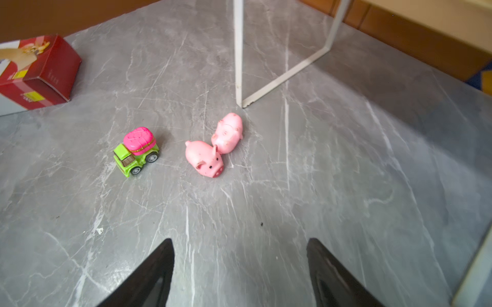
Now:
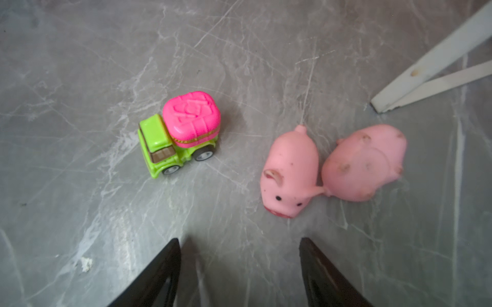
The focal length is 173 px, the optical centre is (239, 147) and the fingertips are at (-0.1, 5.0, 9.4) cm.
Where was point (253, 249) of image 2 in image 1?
[187, 192]
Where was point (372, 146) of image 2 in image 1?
[224, 123]
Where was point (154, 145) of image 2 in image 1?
[122, 156]
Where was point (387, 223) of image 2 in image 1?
[253, 157]
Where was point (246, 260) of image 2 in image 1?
[184, 198]
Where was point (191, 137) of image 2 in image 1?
[139, 147]
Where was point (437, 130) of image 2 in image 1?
[274, 106]
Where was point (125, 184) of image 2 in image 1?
[113, 188]
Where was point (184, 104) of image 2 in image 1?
[132, 134]
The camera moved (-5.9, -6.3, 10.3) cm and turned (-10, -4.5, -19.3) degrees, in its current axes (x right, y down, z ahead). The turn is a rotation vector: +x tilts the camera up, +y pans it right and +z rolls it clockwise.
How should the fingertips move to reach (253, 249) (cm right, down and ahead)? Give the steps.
Match in image 1: (187, 192)
Lens distortion: small
Corrected for the turn = (187, 192) rotated by (10, 4.5, 19.3) degrees = (196, 144)
Disparity in y = 144 - 249 = -105 px
Pixels from centre = 144 - 147 = -3 px
Depth = (focal length * move down - pixels from centre * move ahead) / disparity = (173 * (-6.3) - (-3) * 10.3) / (-105) = (-1089.9 - (-30.9)) / (-105) = -1059 / (-105) = 10.1 cm
Right of the camera ≈ 0.8 cm
Down from the camera ≈ 5.6 cm
From the fingertips = (right, down, depth) - fingertips = (0.8, 5.6, 10.1) - (-0.1, 5.0, 9.4) = (0.9, 0.6, 0.7) cm
Between the fingers? yes
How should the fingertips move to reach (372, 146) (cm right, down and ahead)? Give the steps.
Match in image 1: (224, 123)
Lens distortion: small
Corrected for the turn = (224, 123) rotated by (10, 4.5, 19.3) degrees = (251, 90)
Disparity in x = 251 - 372 = -121 px
Pixels from centre = 251 - 239 = 12 px
Depth = (focal length * move right - pixels from centre * move ahead) / disparity = (173 * (-5.9) - 12 * 10.3) / (-121) = (-1020.7 - 123.6) / (-121) = -1144.3 / (-121) = 9.5 cm
Right of the camera = (x - centre x) * depth / focal length = (372 - 239) * 9.5 / 173 = 7.3 cm
Down from the camera = (y - centre y) * depth / focal length = (146 - 147) * 9.5 / 173 = -0.1 cm
From the fingertips = (right, down, depth) - fingertips = (7.3, -0.1, 9.5) - (-0.1, 5.0, 9.4) = (7.4, -5.1, 0.1) cm
Between the fingers? no
